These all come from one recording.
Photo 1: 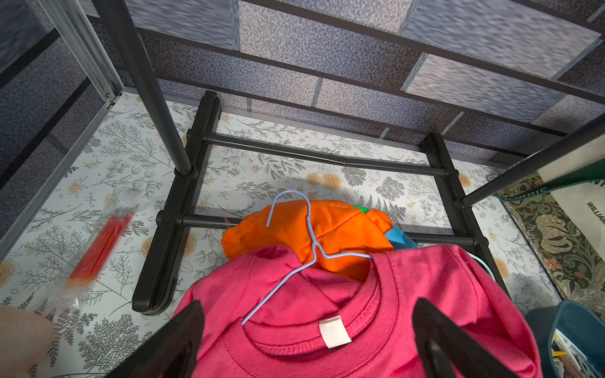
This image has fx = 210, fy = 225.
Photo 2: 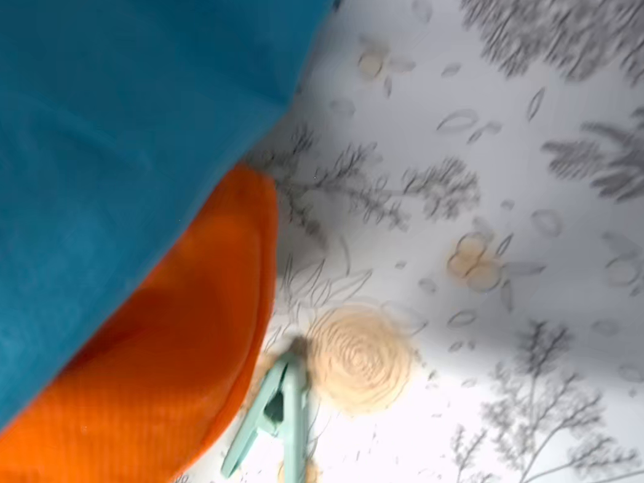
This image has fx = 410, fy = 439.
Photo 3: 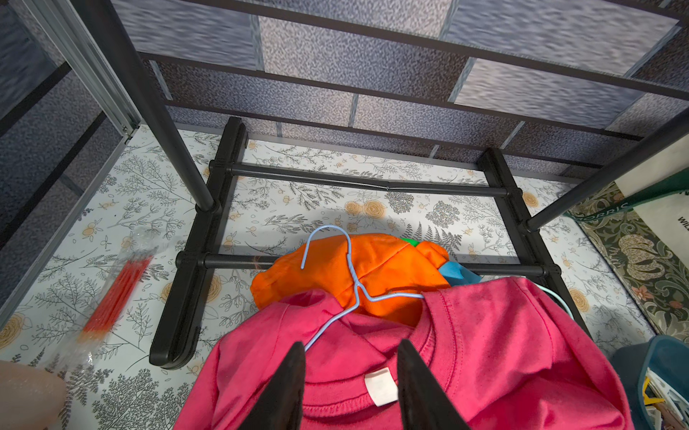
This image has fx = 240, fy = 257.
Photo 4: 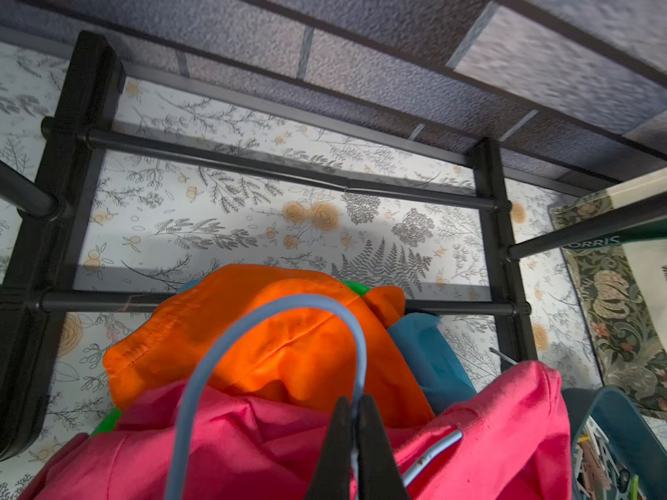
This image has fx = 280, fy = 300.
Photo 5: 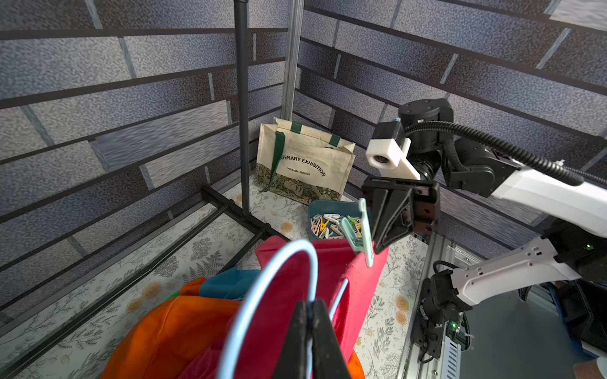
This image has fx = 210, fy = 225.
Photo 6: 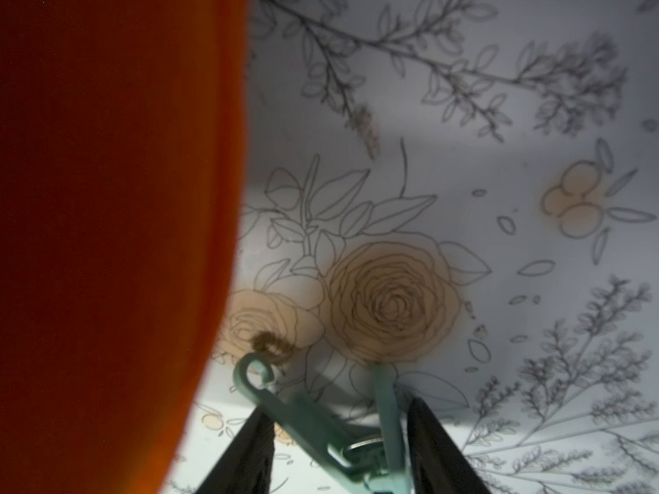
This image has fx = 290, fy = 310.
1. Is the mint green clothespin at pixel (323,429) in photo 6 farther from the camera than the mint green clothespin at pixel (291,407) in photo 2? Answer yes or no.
no
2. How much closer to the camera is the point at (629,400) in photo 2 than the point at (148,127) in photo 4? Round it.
22 centimeters
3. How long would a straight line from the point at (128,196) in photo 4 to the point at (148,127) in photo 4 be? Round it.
~9 centimeters
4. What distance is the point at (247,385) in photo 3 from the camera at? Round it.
~20 centimeters
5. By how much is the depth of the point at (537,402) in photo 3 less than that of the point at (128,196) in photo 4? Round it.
13 centimeters
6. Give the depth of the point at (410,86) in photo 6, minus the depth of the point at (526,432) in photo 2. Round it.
-7 centimeters
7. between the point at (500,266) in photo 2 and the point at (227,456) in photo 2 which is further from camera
the point at (227,456) in photo 2
